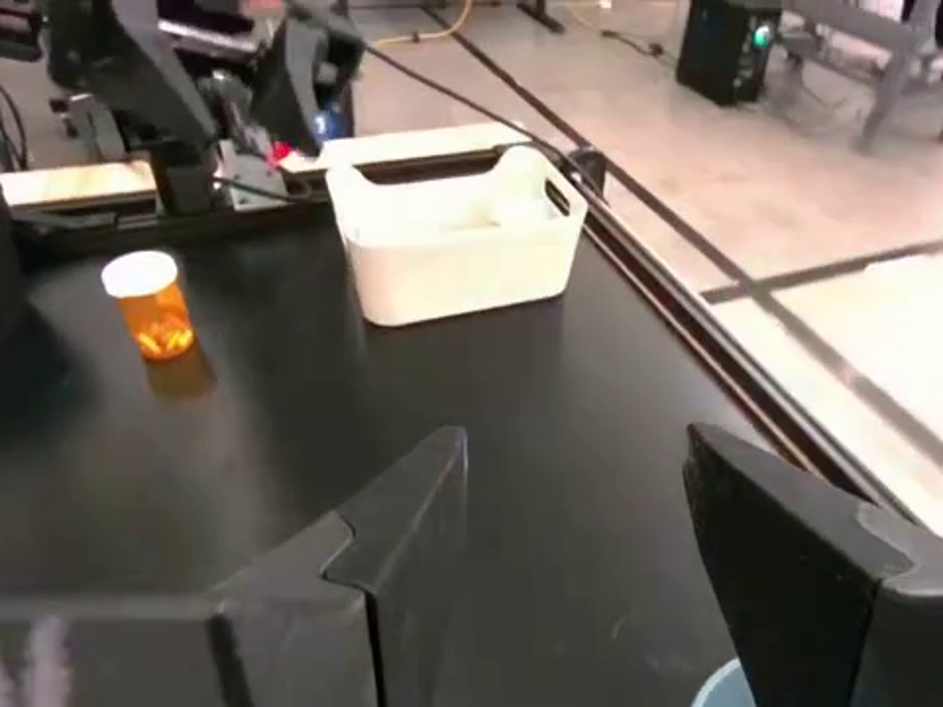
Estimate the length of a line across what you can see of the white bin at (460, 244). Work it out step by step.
Real size ~ 18.1 cm
Edges: (346, 248), (583, 221)
Size in the image = sqrt((583 - 346)**2 + (248 - 221)**2) = 239 px
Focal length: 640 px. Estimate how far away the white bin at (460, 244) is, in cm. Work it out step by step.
Depth = focal length * real size / size in the image = 640 * 18.1 / 239 = 48.5 cm
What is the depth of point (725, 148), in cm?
301.4
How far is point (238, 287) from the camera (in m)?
0.543
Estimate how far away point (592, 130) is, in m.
3.070
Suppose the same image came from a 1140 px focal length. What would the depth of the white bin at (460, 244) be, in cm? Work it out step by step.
Depth = focal length * real size / size in the image = 1140 * 18.1 / 239 = 86.3 cm
